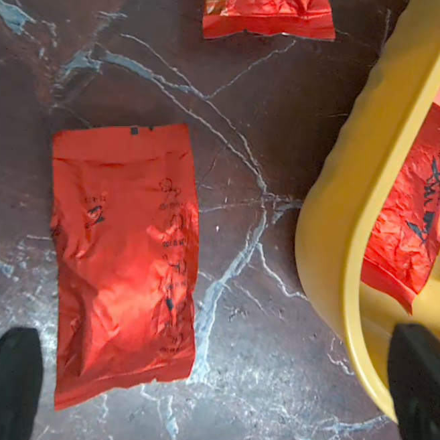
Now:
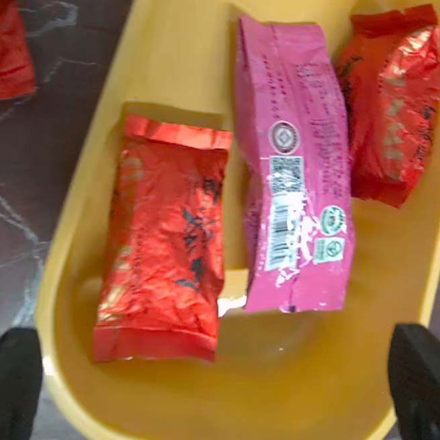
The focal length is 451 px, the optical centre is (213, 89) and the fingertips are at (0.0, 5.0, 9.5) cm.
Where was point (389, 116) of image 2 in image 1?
out of view
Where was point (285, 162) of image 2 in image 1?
out of view
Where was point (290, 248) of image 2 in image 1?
out of view
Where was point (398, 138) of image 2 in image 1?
out of view
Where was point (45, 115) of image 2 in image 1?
[297, 70]
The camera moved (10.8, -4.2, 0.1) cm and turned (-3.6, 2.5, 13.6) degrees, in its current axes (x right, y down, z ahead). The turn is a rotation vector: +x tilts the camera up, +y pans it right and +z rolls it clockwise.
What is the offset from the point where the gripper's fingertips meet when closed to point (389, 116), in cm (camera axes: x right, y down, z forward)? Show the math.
Match in image 1: out of view, so can't triangulate
Depth: about 21.7 cm
Right of the camera = (x - centre x) * depth / focal length = (389 - 213) * 21.7 / 451 = 8.5 cm
Down from the camera = (y - centre y) * depth / focal length = (116 - 89) * 21.7 / 451 = 1.3 cm
Offset = (right, down, depth) - fingertips = (8.5, 1.3, 21.7) - (0.0, 5.0, 9.5) = (8.5, -3.7, 12.2) cm
Between the fingers? no
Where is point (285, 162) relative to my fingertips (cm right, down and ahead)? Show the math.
Match in image 1: out of view, so can't triangulate
Depth: about 20.9 cm
Right of the camera: about 3.3 cm
Down from the camera: about 3.2 cm
Offset = (right, down, depth) - fingertips = (3.3, 3.2, 20.9) - (0.0, 5.0, 9.5) = (3.3, -1.8, 11.4) cm
Between the fingers? no
